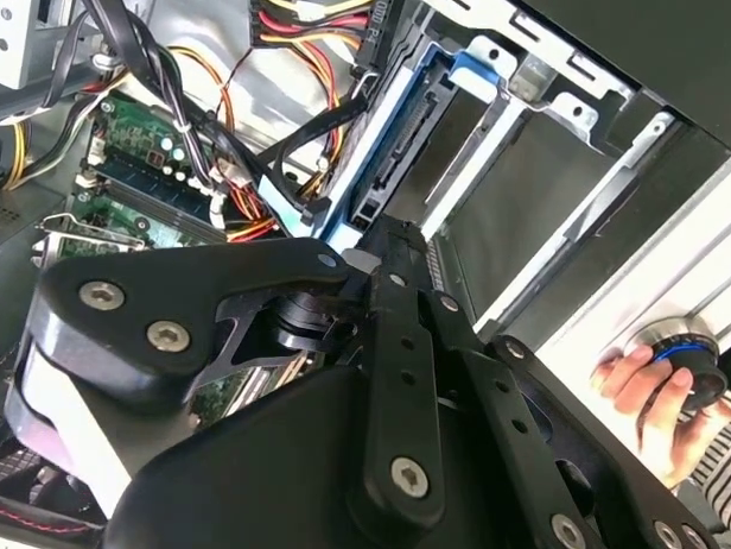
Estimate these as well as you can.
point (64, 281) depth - 0.072 m
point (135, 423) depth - 0.069 m
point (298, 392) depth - 0.077 m
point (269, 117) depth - 0.321 m
